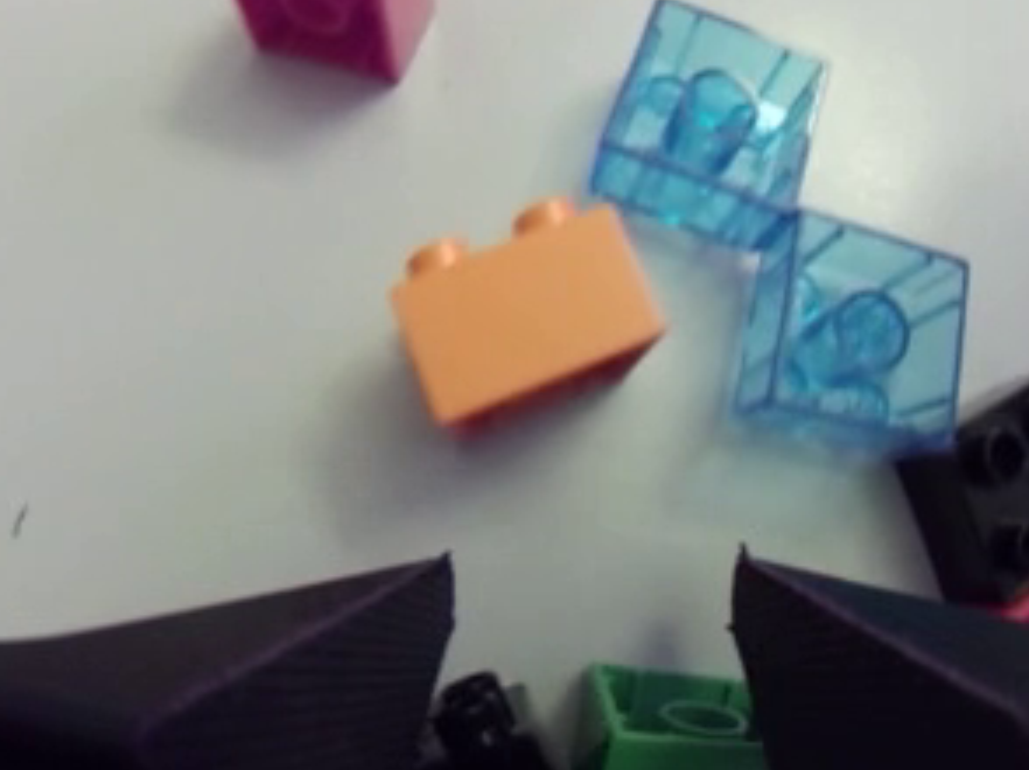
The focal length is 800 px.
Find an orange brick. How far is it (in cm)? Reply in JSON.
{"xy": [523, 313], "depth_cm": 10.0}
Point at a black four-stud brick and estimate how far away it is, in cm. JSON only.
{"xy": [1009, 470], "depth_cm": 11.5}
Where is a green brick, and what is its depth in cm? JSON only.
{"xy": [677, 761], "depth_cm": 9.1}
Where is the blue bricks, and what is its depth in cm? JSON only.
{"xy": [708, 113], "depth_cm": 12.1}
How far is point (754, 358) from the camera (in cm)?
12.6
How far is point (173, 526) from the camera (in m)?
0.120
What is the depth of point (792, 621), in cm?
10.5
